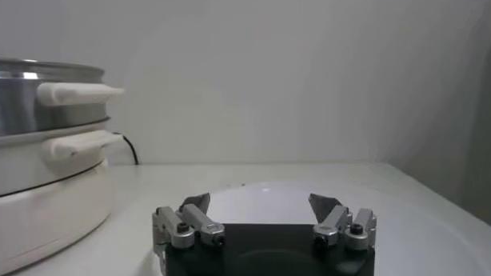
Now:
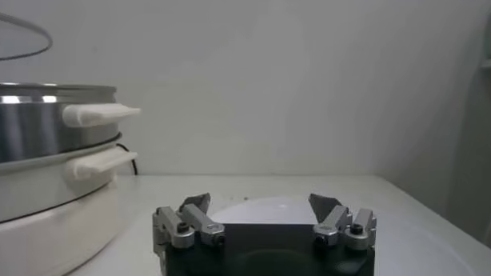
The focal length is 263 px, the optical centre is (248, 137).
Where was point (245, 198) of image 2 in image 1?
[243, 184]
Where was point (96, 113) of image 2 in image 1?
[71, 90]
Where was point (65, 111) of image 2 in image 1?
[40, 88]
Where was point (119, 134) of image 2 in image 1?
[107, 117]
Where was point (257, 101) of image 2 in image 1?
[256, 86]
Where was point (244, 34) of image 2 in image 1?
[241, 16]
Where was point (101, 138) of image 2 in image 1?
[85, 119]
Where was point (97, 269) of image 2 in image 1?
[82, 252]
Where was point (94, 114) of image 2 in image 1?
[69, 91]
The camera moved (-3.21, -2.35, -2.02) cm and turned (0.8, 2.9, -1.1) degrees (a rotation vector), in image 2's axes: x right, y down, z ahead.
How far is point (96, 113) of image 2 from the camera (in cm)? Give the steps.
In image 1: (71, 90)
Lens distortion: small
With the camera's turn undone = (71, 90) rotated by (-0.8, -2.9, 1.1) degrees = (52, 89)
Parallax in x = 52 - 96 = -44 px
Pixels from centre = 52 - 248 = -196 px
Depth = (focal length * move right - pixels from centre * move ahead) / parallax = (263 * (-3.21) - (-196) * (-2.02)) / (-44) = (-844.23 - 395.92) / (-44) = -1240.15 / (-44) = 28.2 cm
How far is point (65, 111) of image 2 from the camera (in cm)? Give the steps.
In image 1: (40, 88)
Lens distortion: small
With the camera's turn undone = (40, 88) rotated by (-0.8, -2.9, 1.1) degrees = (19, 86)
Parallax in x = 19 - 65 = -46 px
Pixels from centre = 19 - 248 = -229 px
Depth = (focal length * move right - pixels from centre * move ahead) / parallax = (263 * (-3.21) - (-229) * (-2.02)) / (-46) = (-844.23 - 462.58) / (-46) = -1306.81 / (-46) = 28.4 cm
